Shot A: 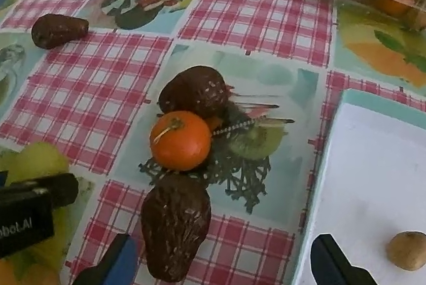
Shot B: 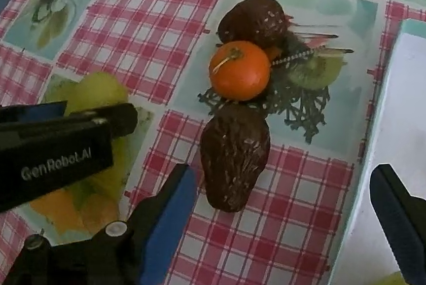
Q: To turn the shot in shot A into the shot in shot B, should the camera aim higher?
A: no
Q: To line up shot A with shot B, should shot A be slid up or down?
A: up
